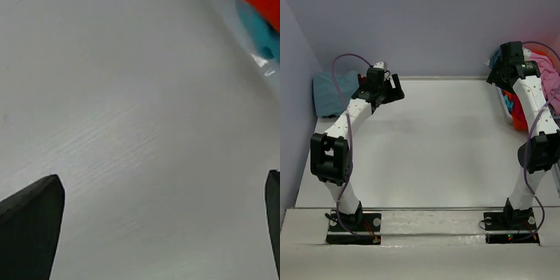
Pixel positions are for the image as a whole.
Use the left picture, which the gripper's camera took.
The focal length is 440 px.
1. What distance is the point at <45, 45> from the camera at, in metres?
Around 0.403m
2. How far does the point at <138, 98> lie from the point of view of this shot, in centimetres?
Around 39.3cm
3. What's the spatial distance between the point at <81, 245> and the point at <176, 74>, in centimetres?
Around 18.0cm
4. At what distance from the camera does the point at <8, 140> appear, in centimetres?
Around 41.9cm
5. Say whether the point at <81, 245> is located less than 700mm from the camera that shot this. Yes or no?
Yes
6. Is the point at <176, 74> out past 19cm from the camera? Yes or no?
Yes
